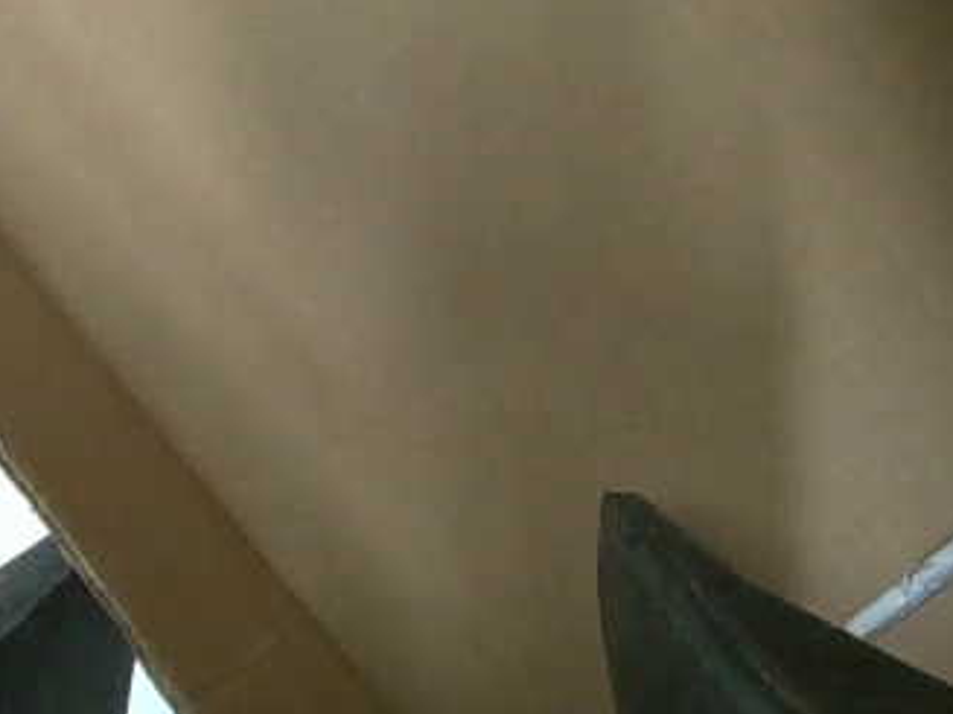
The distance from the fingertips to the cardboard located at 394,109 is 2 inches.
